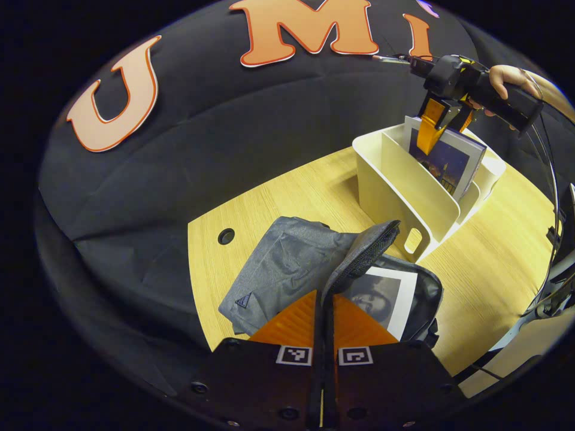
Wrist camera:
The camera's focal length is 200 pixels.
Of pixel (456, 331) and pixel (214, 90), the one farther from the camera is pixel (214, 90).
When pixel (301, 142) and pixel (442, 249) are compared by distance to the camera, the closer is pixel (442, 249).
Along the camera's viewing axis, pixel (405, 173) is three hundred forty-seven millimetres out.
